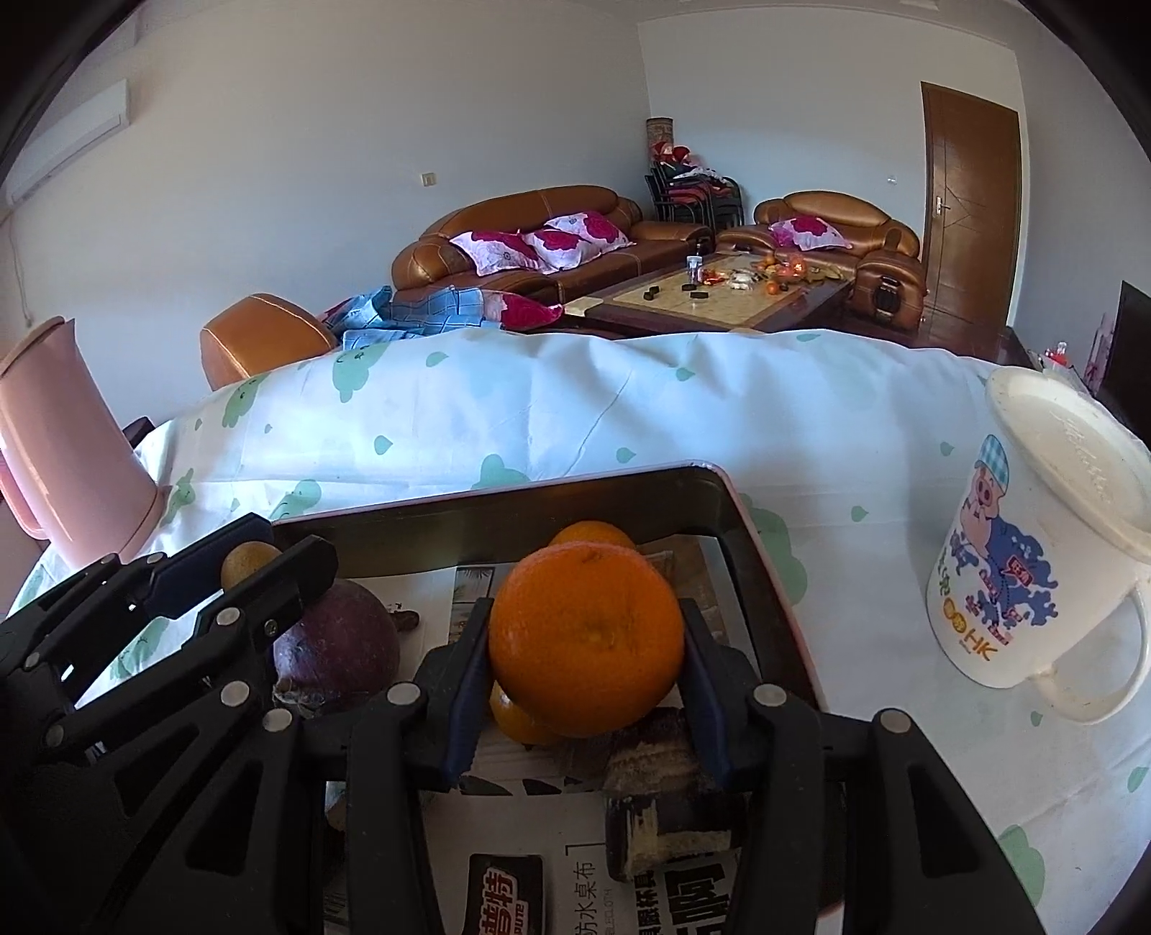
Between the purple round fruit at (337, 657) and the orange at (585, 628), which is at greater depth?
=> purple round fruit
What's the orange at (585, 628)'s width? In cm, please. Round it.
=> 4
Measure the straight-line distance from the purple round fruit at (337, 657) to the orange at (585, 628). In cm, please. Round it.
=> 8
